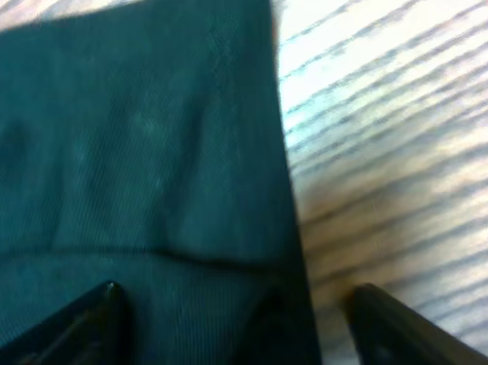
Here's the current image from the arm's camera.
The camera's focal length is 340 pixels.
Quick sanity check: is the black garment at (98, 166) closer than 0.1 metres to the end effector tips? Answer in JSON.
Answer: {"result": true}
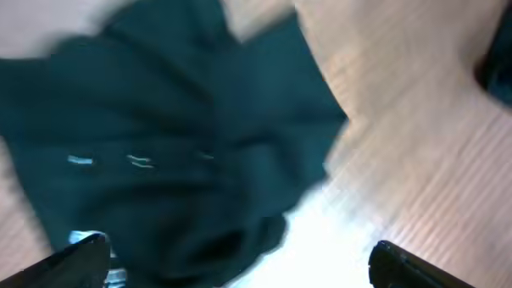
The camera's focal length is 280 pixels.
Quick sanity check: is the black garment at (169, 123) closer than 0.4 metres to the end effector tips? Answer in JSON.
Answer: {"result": true}
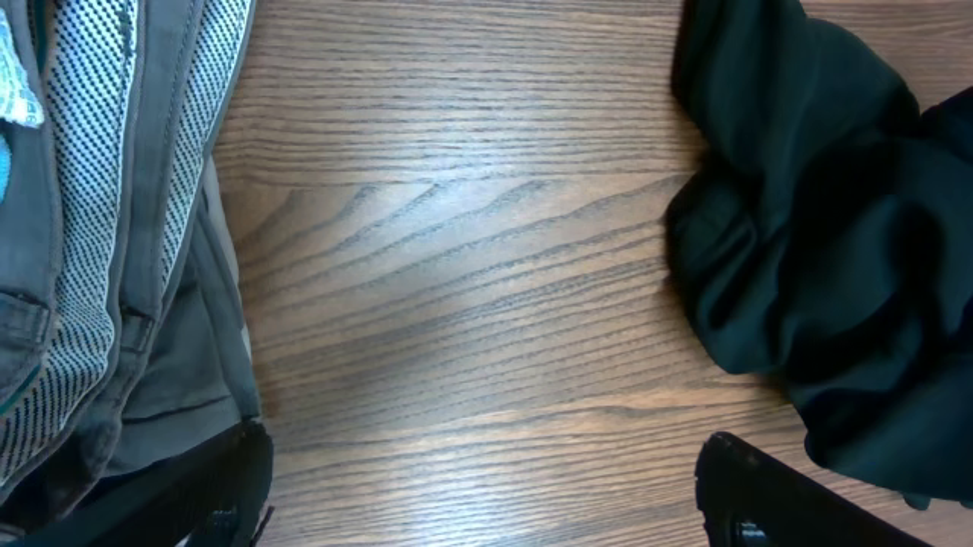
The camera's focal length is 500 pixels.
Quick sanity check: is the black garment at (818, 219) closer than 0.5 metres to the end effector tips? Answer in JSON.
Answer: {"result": true}
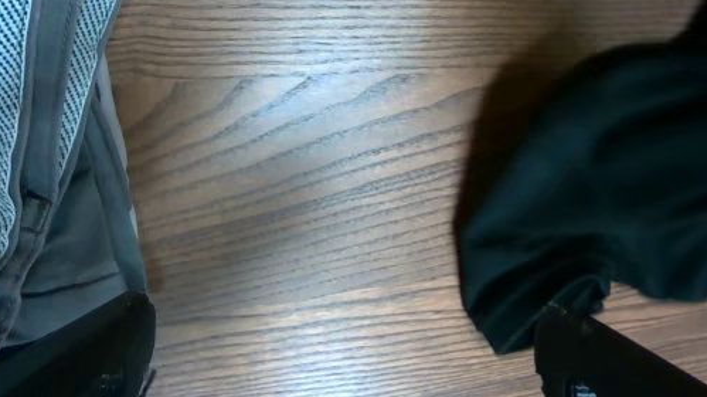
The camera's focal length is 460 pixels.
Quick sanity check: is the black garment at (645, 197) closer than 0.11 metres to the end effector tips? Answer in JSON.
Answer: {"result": false}
